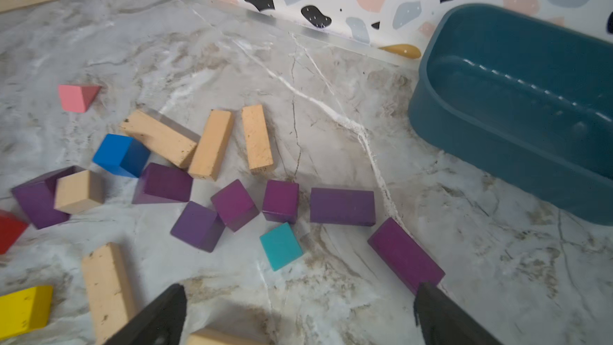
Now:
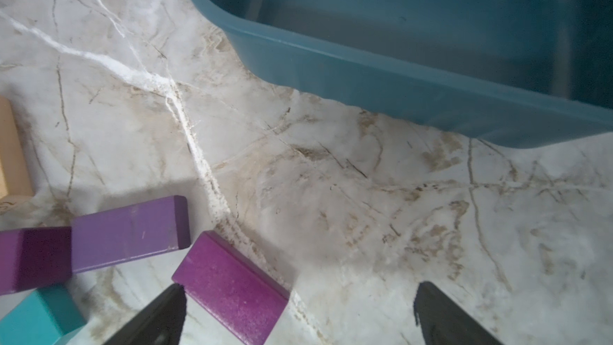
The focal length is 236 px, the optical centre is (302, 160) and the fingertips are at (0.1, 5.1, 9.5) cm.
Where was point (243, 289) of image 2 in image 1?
[417, 259]
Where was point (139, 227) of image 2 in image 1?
[352, 204]
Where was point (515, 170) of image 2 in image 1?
[592, 239]
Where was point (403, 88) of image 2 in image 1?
[533, 165]
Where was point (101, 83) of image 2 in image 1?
[318, 116]
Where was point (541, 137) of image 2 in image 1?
[610, 218]
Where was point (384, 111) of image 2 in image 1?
[503, 177]
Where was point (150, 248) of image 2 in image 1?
[357, 218]
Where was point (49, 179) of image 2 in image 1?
[283, 162]
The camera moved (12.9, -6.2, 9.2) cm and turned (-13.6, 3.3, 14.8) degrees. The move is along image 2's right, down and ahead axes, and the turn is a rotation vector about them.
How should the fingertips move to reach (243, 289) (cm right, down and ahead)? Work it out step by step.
Same point in image 1: (417, 259)
Lens distortion: small
Without the rotation = (417, 259) rotated by (13.6, -3.3, -14.8) degrees = (408, 169)
Shift in x = 408 - 243 = 165 px
Pixels from centre = 408 - 302 = 106 px
Depth = (focal length × move right - pixels from centre × move ahead) / shift = (236 × 12.9 - 106 × 9.2) / 165 = (3044.4 - 975.2) / 165 = 2069.2 / 165 = 12.5 cm
Right of the camera ≈ -3.1 cm
Down from the camera ≈ 6.3 cm
Offset = (right, down, depth) - fingertips = (-3.1, 6.3, 12.5) - (0.1, 5.1, 9.5) = (-3.2, 1.2, 3.0) cm
Between the fingers? no
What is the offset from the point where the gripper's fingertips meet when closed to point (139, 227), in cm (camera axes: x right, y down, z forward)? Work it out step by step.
Same point in image 1: (352, 204)
Lens distortion: small
Without the rotation = (352, 204) rotated by (13.6, -3.3, -14.8) degrees = (340, 136)
Shift in x = 340 - 139 = 201 px
Pixels from centre = 340 - 302 = 38 px
Depth = (focal length × move right - pixels from centre × move ahead) / shift = (236 × 12.9 - 38 × 9.2) / 201 = (3044.4 - 349.6) / 201 = 2694.8 / 201 = 13.4 cm
Right of the camera ≈ -9.3 cm
Down from the camera ≈ 3.6 cm
Offset = (right, down, depth) - fingertips = (-9.3, 3.6, 13.4) - (0.1, 5.1, 9.5) = (-9.4, -1.5, 3.9) cm
Between the fingers? no
